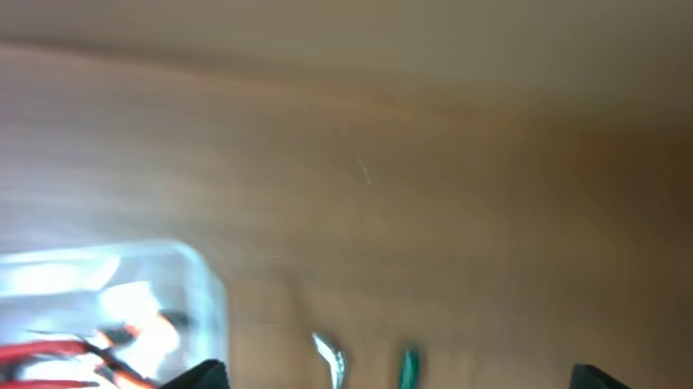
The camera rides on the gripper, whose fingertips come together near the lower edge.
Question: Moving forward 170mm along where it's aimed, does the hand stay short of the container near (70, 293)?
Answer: yep

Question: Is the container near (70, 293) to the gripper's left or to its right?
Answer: To reach the container near (70, 293), the hand has to go left.

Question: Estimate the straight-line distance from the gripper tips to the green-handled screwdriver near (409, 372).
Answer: From the fingertips, the distance to the green-handled screwdriver near (409, 372) comes to 317mm.

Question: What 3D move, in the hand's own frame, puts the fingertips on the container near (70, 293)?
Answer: In the end effector's own frame, reaching the container near (70, 293) takes a move of 310mm left, 144mm down and 254mm forward.

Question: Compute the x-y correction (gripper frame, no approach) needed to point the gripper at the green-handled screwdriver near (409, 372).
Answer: To center the green-handled screwdriver near (409, 372) on the tool axis, the gripper moves 9mm right and 216mm down.

